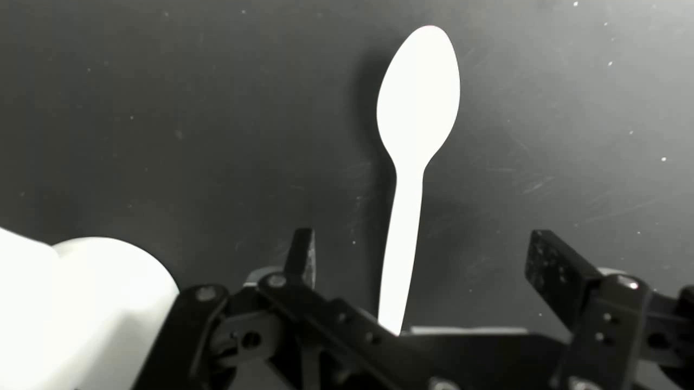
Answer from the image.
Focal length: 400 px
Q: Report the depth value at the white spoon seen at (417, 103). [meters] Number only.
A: 0.153
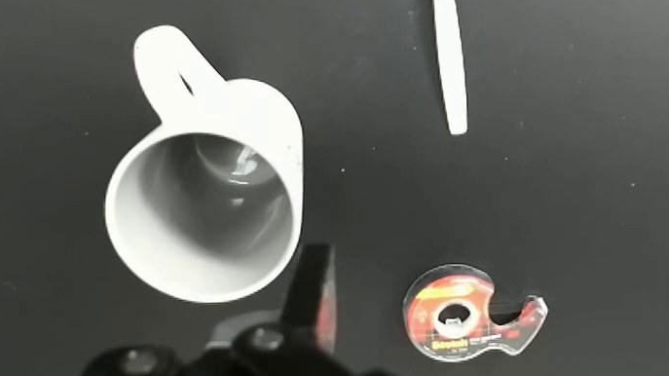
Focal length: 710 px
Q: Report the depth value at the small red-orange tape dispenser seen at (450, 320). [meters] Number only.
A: 0.469
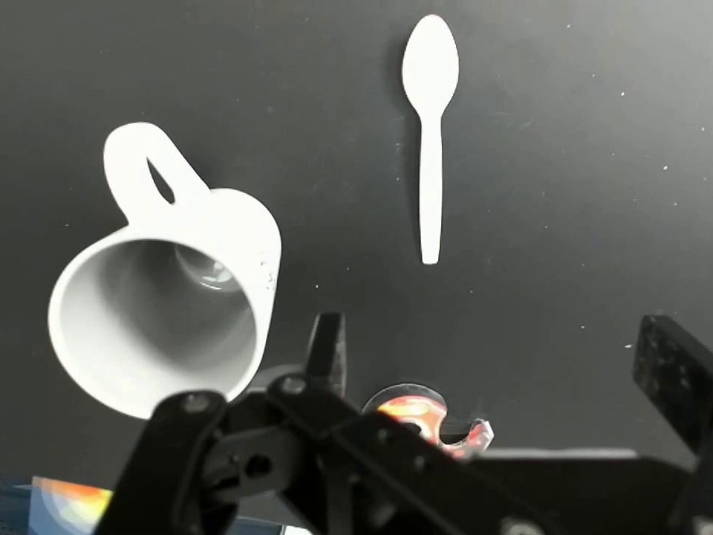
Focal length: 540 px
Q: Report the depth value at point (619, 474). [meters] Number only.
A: 0.089
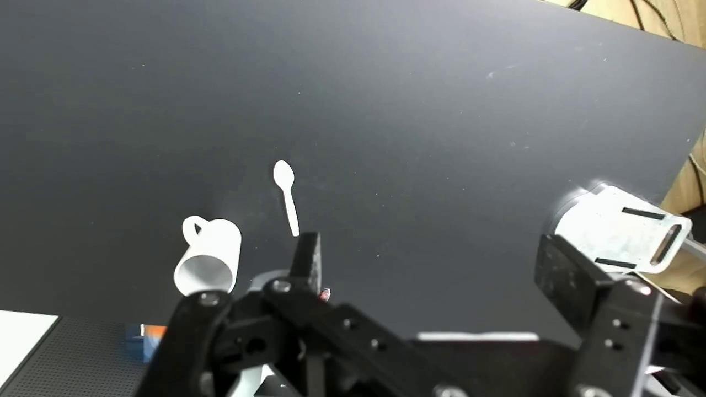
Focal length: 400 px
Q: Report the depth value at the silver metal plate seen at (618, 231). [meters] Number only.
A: 0.765
